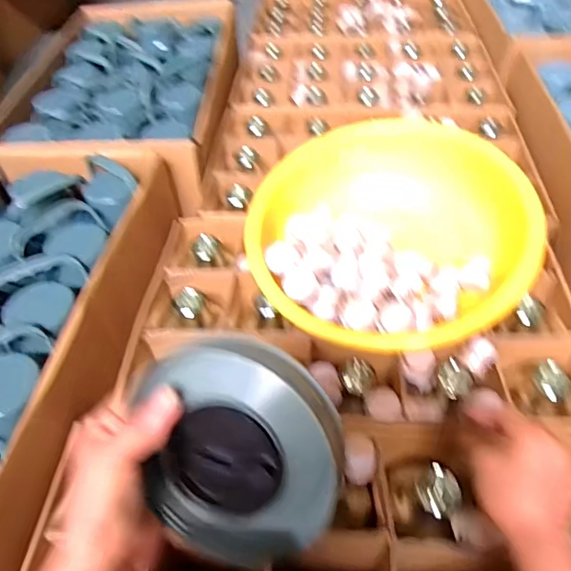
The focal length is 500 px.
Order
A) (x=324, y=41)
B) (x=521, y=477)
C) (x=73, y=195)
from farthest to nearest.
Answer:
(x=324, y=41) → (x=73, y=195) → (x=521, y=477)

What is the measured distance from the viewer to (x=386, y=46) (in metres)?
1.27

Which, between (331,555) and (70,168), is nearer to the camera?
(331,555)

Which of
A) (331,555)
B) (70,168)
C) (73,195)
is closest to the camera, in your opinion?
(331,555)

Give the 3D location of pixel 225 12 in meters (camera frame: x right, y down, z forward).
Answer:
(-0.150, -0.679, 1.246)

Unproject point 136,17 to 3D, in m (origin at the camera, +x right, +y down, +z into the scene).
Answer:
(-0.392, -0.704, 1.319)

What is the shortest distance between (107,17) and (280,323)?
1035 mm

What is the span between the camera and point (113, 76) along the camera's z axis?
1.10 m

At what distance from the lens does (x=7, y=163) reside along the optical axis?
0.89 m

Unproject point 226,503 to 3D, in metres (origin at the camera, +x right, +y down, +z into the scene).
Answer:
(-0.035, 0.128, 0.292)

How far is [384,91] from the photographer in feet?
3.74

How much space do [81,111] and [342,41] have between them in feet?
2.21

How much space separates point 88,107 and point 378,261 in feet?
2.40

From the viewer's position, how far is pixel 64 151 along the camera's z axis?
0.94m

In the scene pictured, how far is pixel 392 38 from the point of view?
1297mm

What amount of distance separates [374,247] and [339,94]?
0.59 meters

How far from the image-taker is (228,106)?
109.5 cm

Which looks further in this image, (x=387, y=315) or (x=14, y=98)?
(x=14, y=98)

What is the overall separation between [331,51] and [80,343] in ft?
3.24

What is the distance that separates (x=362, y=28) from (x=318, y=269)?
3.185ft

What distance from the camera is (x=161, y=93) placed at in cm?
102.4

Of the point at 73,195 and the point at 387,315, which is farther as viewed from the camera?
the point at 73,195

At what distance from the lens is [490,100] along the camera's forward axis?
1.09 meters
